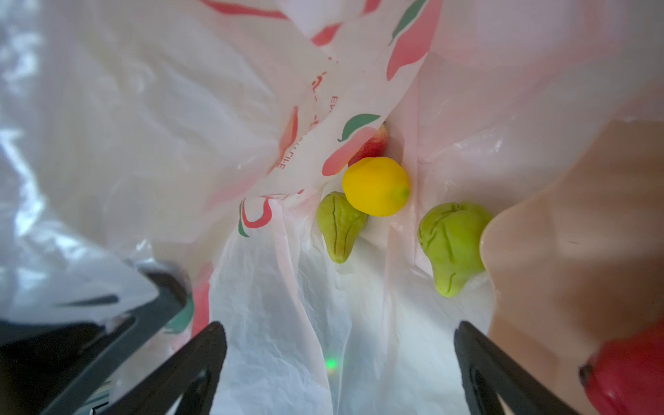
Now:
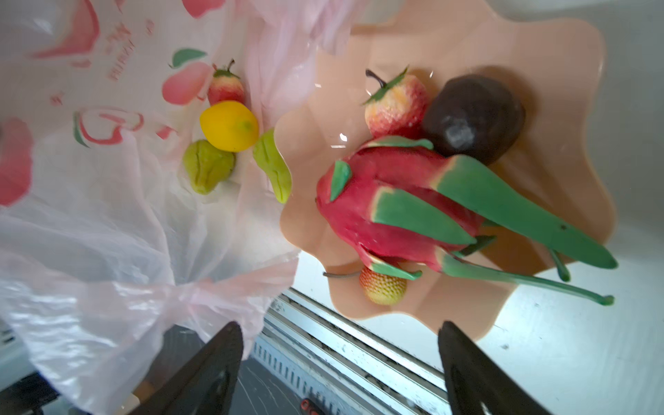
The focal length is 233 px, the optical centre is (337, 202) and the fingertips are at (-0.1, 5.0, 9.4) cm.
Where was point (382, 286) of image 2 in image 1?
out of view
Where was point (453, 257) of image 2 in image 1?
out of view
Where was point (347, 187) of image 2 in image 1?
out of view
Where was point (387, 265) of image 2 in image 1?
out of view
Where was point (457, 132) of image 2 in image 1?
out of view
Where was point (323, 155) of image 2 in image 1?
[549, 267]
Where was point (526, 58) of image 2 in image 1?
out of view
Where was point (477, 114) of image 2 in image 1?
out of view
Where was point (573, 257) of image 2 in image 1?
out of view
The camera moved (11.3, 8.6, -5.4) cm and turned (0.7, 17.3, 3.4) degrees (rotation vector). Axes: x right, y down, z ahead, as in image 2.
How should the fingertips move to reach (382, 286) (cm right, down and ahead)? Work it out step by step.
Match in image 1: out of view, so can't triangulate
Estimated depth ≈ 17.7 cm
Right of the camera ≈ 3.5 cm
Down from the camera ≈ 6.0 cm
Offset = (right, down, depth) − fingertips = (3.5, 6.0, 17.7) − (-0.1, 5.0, 9.4) = (3.6, 1.0, 8.3) cm
Would closing now pinch that exact spot? no
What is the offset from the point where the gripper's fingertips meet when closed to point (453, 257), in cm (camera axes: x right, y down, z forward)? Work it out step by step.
Match in image 1: out of view, so can't triangulate
Estimated depth ≈ 14.8 cm
Right of the camera ≈ 7.4 cm
Down from the camera ≈ 3.3 cm
Offset = (right, down, depth) − fingertips = (7.4, 3.3, 14.8) − (-0.1, 5.0, 9.4) = (7.5, -1.7, 5.4) cm
Would closing now pinch that exact spot? no
